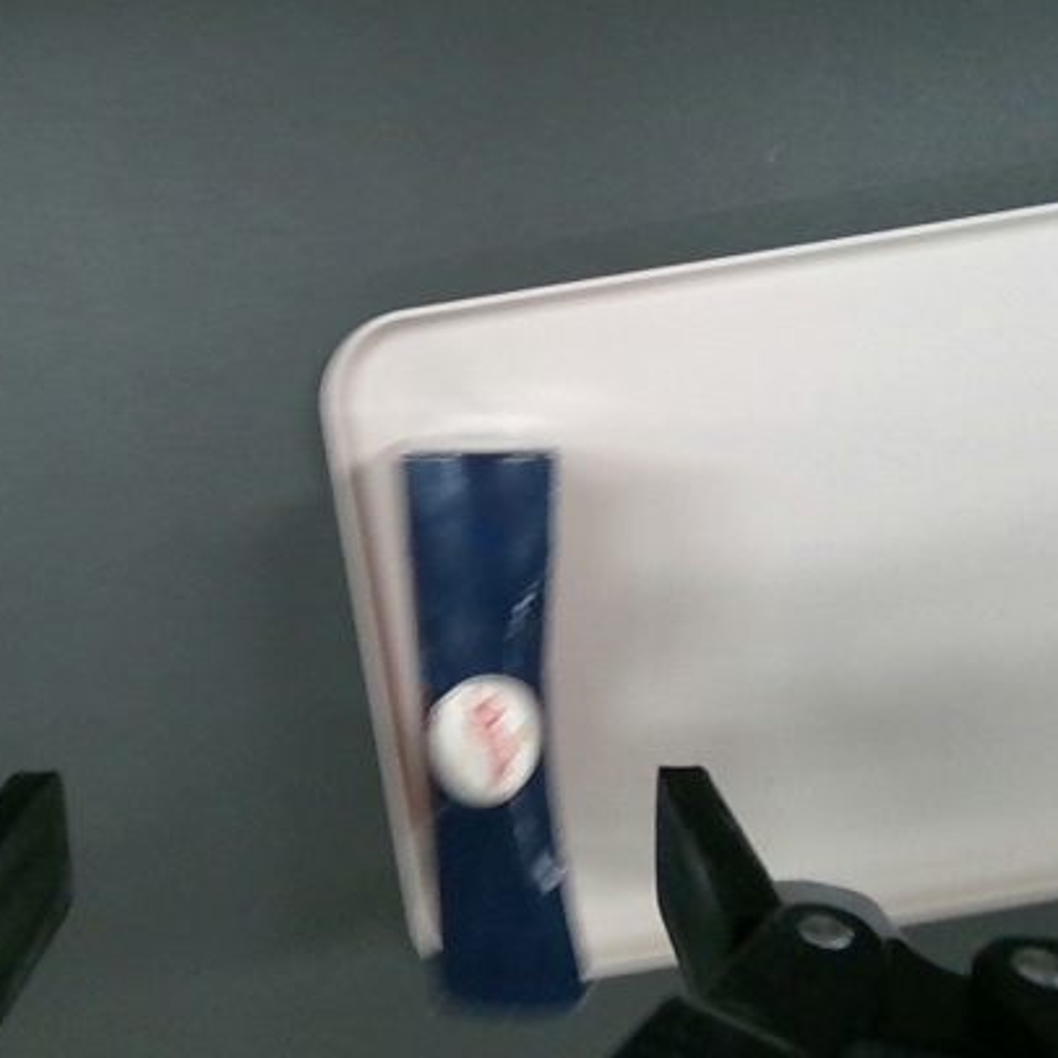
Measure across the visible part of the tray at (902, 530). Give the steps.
Real span ≈ 25.4 cm
Edges: (778, 250), (886, 908)
Span in pixels = √((886 - 778)² + (908 - 250)²) = 667 px
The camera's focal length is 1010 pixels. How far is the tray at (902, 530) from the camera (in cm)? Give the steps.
Depth = focal length · real span / span in pixels = 1010 · 25.4 / 667 = 38.5 cm
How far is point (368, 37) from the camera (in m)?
0.363
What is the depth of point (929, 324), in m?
0.370
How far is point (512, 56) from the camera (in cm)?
36.3
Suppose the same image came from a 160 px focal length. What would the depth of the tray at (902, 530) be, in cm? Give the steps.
Depth = focal length · real span / span in pixels = 160 · 25.4 / 667 = 6.1 cm
